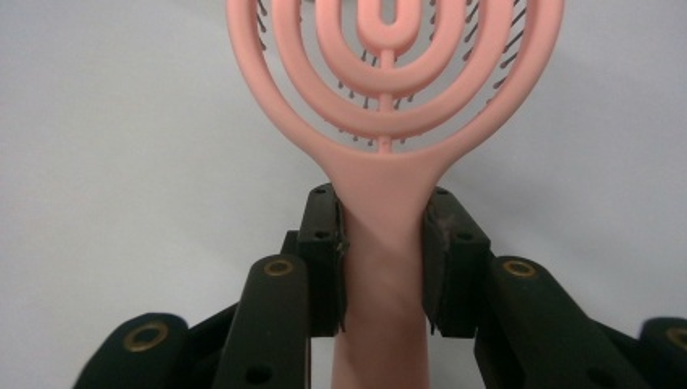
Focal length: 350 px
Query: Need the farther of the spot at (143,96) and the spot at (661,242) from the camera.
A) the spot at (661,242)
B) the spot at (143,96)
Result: B) the spot at (143,96)
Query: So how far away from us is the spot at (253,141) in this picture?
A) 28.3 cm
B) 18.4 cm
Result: B) 18.4 cm
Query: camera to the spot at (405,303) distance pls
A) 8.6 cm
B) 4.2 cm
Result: A) 8.6 cm
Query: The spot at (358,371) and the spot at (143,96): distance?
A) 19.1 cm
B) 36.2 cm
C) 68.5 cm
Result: A) 19.1 cm
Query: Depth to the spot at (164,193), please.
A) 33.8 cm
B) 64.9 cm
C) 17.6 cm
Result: C) 17.6 cm
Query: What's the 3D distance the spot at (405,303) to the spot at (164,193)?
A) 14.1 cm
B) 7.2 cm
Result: A) 14.1 cm
